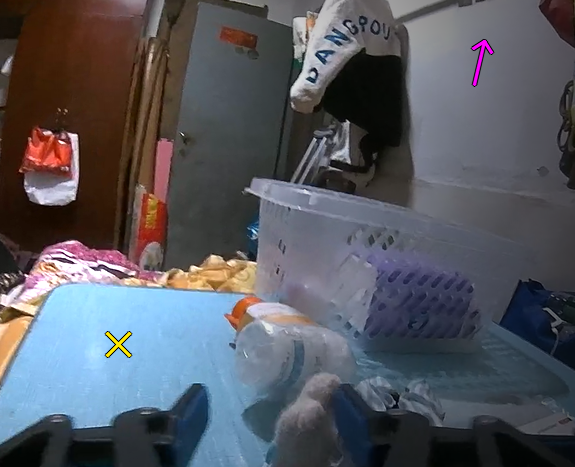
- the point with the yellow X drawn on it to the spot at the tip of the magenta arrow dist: 135.2 cm
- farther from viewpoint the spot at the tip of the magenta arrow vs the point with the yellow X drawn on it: the spot at the tip of the magenta arrow
